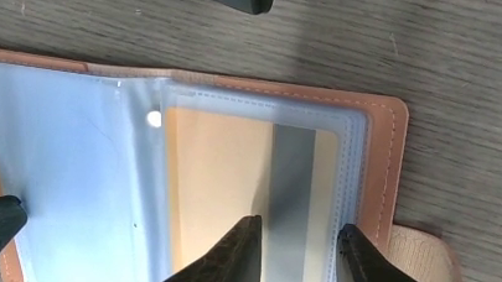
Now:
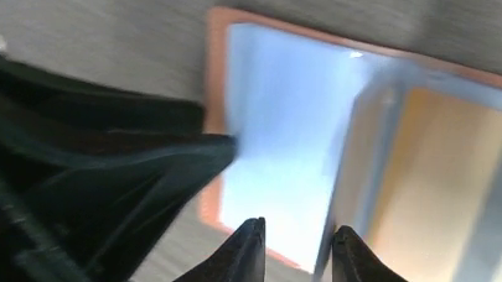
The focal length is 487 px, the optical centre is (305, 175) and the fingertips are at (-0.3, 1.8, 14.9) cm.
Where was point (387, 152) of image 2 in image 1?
[166, 183]
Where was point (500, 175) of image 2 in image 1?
[278, 186]
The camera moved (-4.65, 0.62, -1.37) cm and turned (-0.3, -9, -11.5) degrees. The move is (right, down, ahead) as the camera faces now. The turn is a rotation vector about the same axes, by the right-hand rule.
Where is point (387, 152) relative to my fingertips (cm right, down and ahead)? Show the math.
Match in image 1: (166, 183)
Lens distortion: small
Without the rotation = (166, 183) rotated by (0.3, 9, 11.5) degrees = (247, 161)
Disparity in x = 247 - 387 = -140 px
Pixels from centre = 247 - 305 = -58 px
Depth = (focal length × move right - pixels from centre × move ahead) / disparity = (487 × (-4.65) - (-58) × (-1.37)) / (-140) = (-2264.55 - 79.46) / (-140) = -2344.01 / (-140) = 16.7 cm
Right of the camera = (x - centre x) × depth / focal length = (387 - 305) × 16.7 / 487 = 2.8 cm
Down from the camera = (y - centre y) × depth / focal length = (152 - 175) × 16.7 / 487 = -0.8 cm
From the fingertips = (right, down, depth) - fingertips = (2.8, -0.8, 16.7) - (-0.3, 1.8, 14.9) = (3.1, -2.6, 1.8) cm
Is that point where the fingertips would close? no
